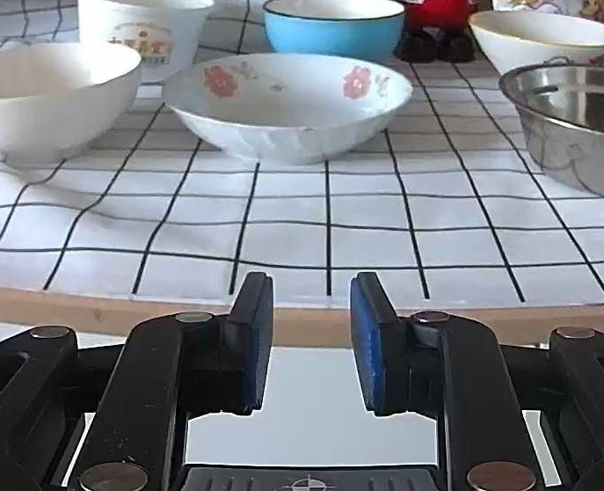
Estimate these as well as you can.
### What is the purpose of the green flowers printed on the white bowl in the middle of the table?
The flowers on that bowl are pinkish red rather than green, and they appear to be decorative.

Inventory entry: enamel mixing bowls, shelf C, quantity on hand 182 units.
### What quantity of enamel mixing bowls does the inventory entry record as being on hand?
The inventory entry records 182 units on hand.

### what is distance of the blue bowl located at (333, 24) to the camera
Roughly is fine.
Approx. 54 cm.

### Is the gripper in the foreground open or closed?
The gripper is open.

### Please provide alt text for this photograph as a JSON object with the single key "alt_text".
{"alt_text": "A black two-fingered gripper in front of a table with a checked cloth, on which several bowls and other containers are arranged."}

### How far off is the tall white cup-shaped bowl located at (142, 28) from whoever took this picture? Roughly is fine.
Approx. 56 cm.

